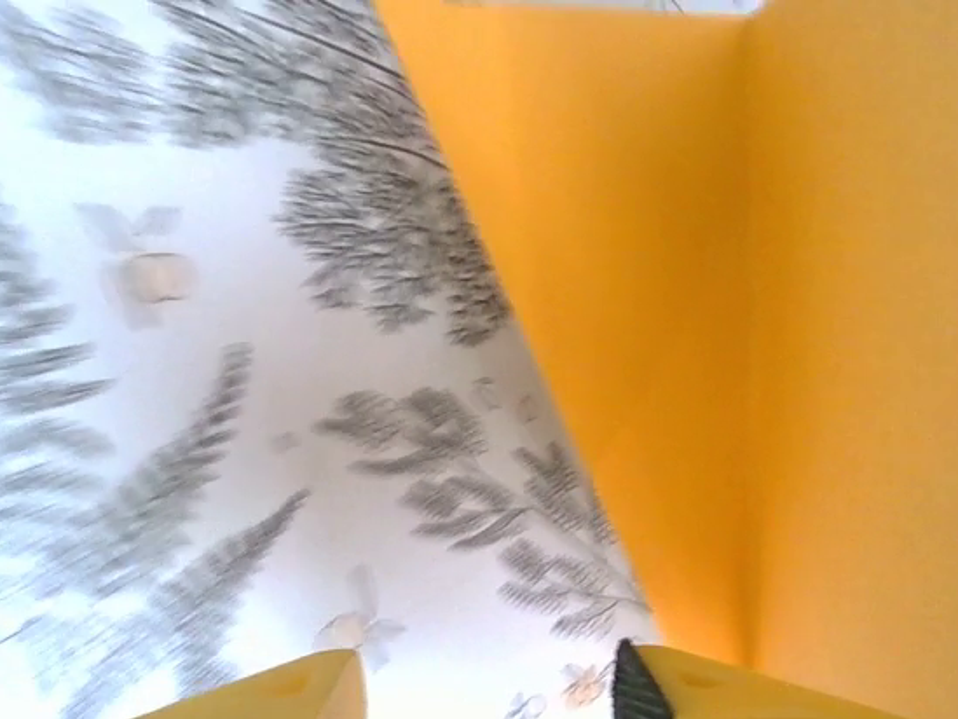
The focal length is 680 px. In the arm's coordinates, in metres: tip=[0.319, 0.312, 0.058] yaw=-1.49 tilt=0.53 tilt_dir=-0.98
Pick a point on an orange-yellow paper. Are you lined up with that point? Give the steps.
Orange-yellow paper: pixel (691, 299)
Spot straight below the gripper: (384, 562)
Error right in the image ≈ 0.063 m
Error up in the image ≈ 0.049 m
Image right, in the arm's axes = (cos(yaw), sin(yaw)) = (cos(-1.49), sin(-1.49)) = (0.081, -0.997)
Image up, in the arm's axes = (-sin(yaw), cos(yaw)) = (0.997, 0.081)
Move = error right * image right + error up * image up = 0.063 * (0.081, -0.997) + 0.049 * (0.997, 0.081) = (0.054, -0.059) m
Target = tip + move = (0.319, 0.312) + (0.054, -0.059) = (0.373, 0.253) m
Length of the move = sqrt(0.054^2 + (-0.059)^2) = 0.080 m
Lined up (within 0.02 m)? 0.080 >= 0.02, so no
